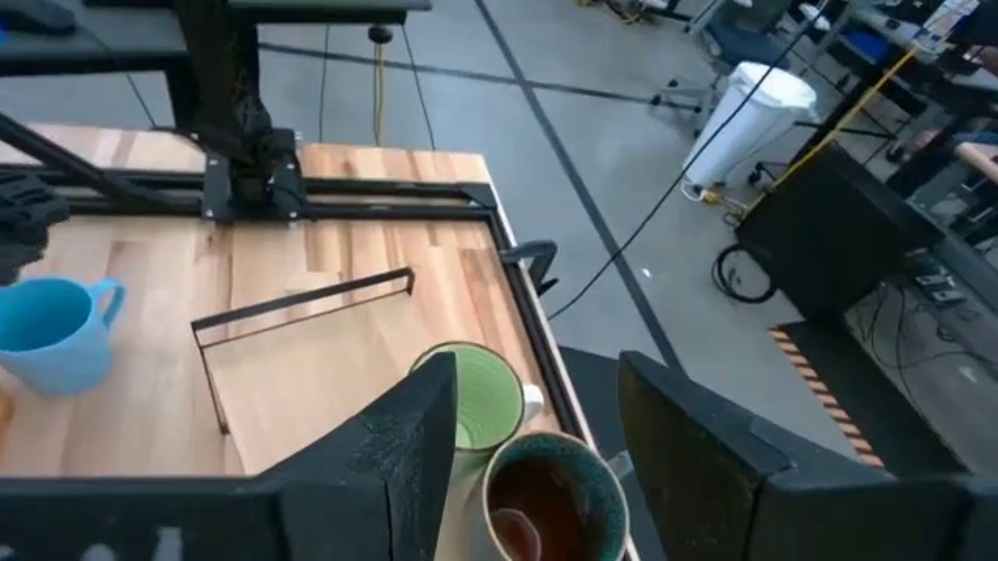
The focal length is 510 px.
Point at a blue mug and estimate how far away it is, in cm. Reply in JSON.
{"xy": [53, 320], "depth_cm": 50.4}
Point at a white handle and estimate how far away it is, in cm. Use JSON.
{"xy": [532, 391], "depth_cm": 40.7}
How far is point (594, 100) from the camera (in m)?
3.166
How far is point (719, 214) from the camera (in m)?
2.713
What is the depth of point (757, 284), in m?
2.351
